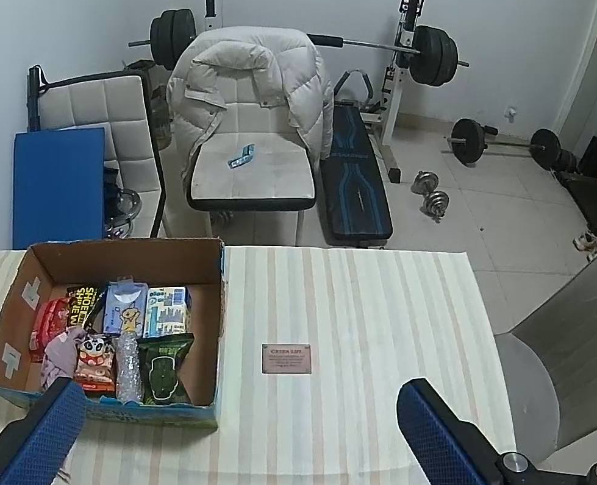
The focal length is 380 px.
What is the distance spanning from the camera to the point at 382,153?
2.100 metres

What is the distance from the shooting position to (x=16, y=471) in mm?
55

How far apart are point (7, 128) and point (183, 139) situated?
2.284 ft

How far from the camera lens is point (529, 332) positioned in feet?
3.022

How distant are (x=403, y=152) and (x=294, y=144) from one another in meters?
1.038

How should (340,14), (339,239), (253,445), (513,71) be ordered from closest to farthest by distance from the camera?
(253,445), (339,239), (340,14), (513,71)

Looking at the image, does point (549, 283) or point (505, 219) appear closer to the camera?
point (549, 283)

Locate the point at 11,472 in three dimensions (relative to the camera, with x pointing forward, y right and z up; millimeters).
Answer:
(53, -62, -51)

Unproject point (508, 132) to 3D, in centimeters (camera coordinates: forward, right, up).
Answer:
(243.5, 160.3, 84.0)

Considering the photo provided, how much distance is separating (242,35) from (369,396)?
1225 mm

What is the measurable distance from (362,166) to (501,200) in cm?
97.8

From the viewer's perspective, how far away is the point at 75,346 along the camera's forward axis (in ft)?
1.486

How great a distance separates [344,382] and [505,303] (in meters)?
1.365

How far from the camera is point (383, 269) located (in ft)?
2.235

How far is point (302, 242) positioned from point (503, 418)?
3.979ft

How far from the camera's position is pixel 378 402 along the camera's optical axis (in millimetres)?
517

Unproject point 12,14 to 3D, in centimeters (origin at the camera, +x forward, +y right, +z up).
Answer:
(72.1, -80.5, 72.0)

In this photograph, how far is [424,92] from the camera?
87.50 inches

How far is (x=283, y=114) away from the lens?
1.385 m

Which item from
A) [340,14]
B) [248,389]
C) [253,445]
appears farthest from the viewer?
[340,14]

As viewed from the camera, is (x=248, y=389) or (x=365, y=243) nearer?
(x=248, y=389)

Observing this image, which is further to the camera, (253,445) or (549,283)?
(549,283)

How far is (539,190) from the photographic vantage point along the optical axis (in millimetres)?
2206
